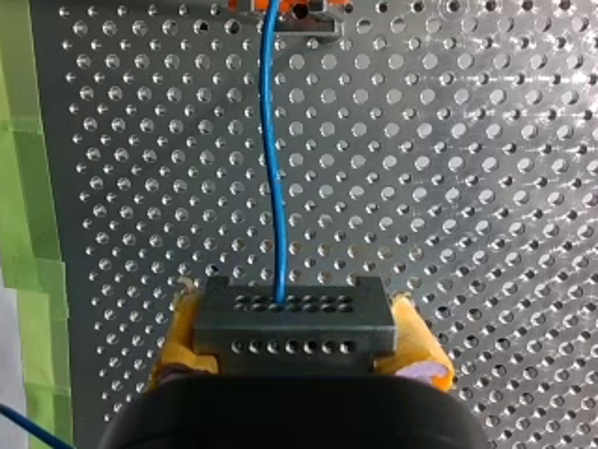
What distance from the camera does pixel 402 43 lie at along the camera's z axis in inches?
13.34

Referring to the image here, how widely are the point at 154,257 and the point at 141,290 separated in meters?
0.029

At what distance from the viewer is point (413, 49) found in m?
0.339

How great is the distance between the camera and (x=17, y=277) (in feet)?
1.378

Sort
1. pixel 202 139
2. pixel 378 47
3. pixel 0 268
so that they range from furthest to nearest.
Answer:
pixel 0 268 → pixel 202 139 → pixel 378 47

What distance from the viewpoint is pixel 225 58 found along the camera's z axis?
0.355m

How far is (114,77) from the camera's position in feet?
1.205

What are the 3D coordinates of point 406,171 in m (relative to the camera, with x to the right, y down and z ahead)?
(0.068, -0.034, 0.359)

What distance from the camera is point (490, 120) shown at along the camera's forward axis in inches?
13.54

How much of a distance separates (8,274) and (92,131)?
134mm

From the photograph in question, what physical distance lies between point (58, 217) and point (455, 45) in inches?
11.39

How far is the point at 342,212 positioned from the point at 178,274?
0.415 ft

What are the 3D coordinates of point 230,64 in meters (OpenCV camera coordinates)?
(-0.043, -0.101, 0.357)

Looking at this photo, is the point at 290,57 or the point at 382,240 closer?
the point at 290,57

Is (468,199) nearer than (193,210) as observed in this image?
Yes

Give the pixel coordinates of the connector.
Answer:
[294,320]

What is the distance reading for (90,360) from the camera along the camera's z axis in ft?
1.414

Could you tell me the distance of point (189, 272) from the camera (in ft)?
1.311
